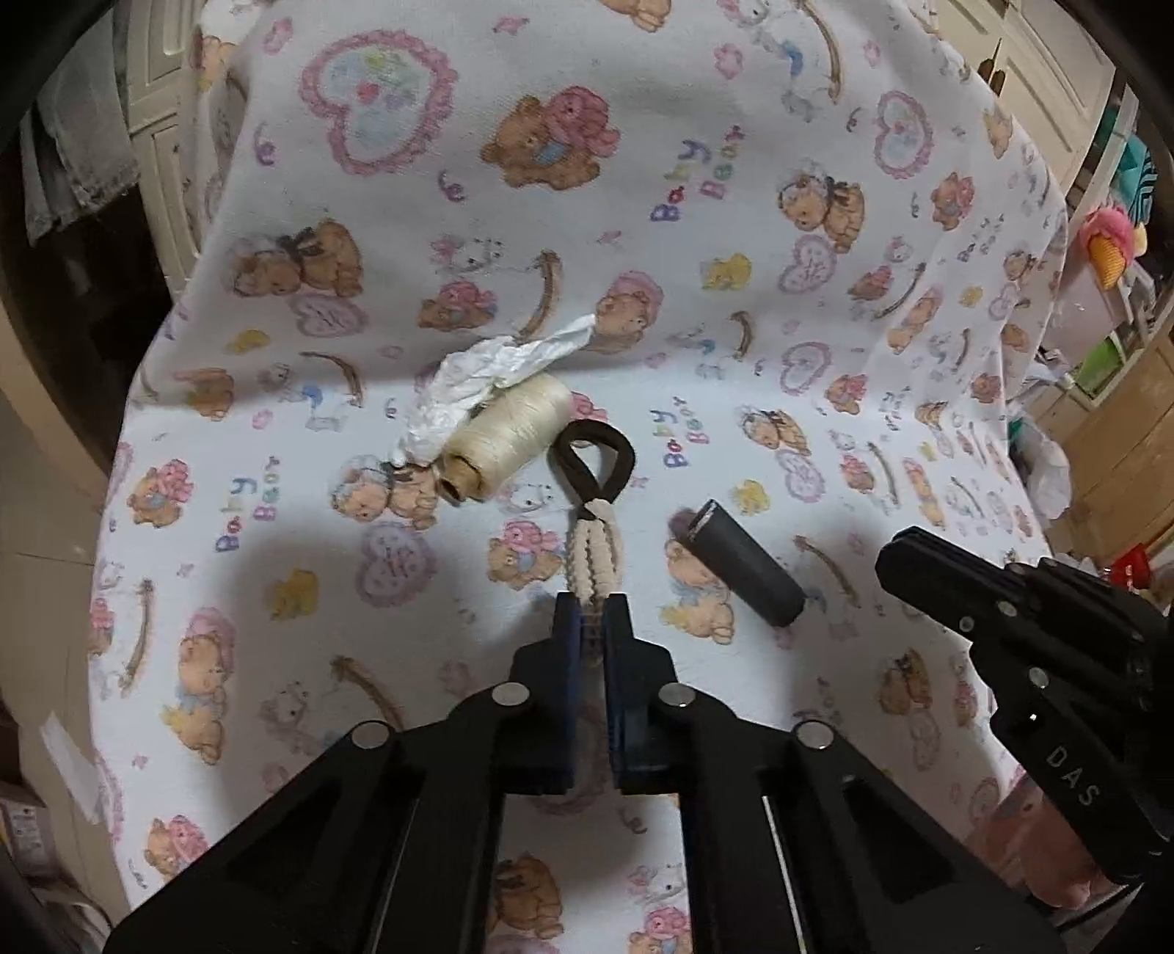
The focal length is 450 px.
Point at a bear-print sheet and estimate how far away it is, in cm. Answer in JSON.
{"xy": [800, 223], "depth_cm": 12.4}
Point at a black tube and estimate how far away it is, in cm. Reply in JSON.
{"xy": [715, 538], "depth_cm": 14.3}
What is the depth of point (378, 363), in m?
0.151
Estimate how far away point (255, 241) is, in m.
0.075
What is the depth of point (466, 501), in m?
0.145
